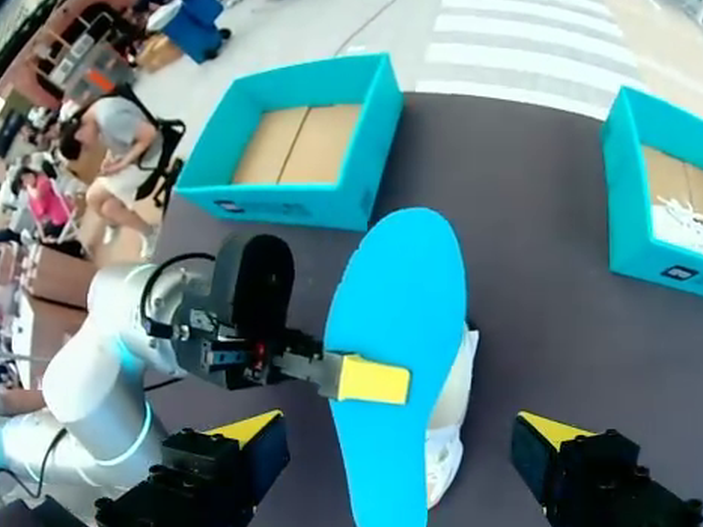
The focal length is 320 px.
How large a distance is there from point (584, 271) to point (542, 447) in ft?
1.451

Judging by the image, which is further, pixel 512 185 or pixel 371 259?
pixel 512 185

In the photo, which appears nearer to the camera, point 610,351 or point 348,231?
point 610,351

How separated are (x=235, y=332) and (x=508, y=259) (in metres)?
0.407

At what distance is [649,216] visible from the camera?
0.261 m

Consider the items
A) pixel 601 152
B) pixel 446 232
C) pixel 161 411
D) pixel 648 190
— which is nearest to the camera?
pixel 446 232

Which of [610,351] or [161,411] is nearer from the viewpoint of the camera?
[610,351]

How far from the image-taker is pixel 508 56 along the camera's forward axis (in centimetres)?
151.3

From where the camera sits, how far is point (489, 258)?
45.2 cm

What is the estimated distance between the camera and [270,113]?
71.1cm

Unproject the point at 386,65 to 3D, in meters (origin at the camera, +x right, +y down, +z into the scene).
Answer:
(0.045, -0.346, 0.472)

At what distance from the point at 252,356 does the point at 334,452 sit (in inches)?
13.80

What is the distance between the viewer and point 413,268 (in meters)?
0.201

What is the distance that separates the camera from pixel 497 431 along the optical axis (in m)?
0.373

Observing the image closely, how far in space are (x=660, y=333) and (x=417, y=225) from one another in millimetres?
471

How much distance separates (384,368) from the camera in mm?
175

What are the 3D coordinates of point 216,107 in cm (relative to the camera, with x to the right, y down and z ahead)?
(-30.3, -34.2, 58.7)

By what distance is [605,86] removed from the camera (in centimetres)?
124.7

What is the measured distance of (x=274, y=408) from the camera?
49.8cm

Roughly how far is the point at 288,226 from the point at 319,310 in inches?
7.02

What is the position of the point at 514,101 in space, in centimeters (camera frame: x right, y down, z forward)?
(30.8, -34.0, 51.9)

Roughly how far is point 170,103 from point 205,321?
139.63 inches

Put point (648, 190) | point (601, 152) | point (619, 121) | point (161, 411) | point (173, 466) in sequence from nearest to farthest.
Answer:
point (173, 466)
point (648, 190)
point (619, 121)
point (601, 152)
point (161, 411)
